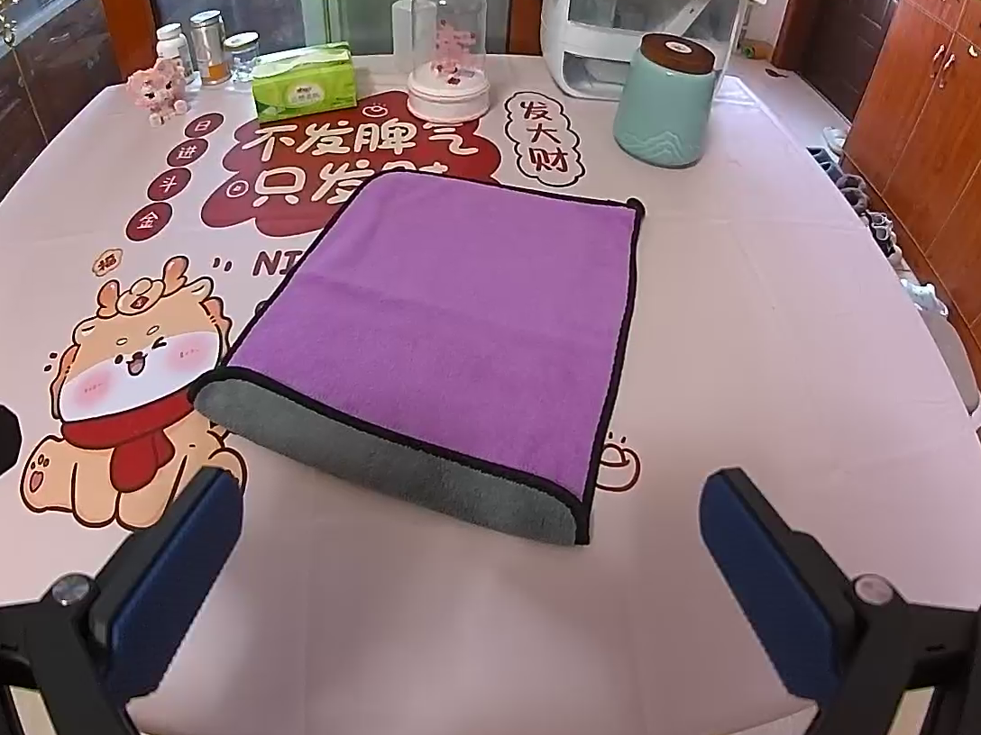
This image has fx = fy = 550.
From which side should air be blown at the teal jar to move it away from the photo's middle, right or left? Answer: left
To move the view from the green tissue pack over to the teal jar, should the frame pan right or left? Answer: right
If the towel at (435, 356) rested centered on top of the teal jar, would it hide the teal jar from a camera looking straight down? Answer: yes
